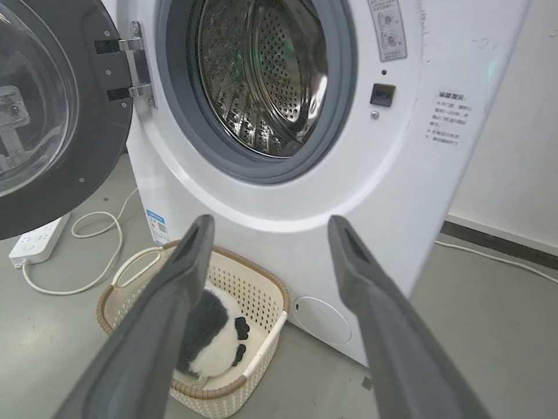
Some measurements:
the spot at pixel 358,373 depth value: 54 centimeters
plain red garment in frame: False
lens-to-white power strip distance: 76 centimeters
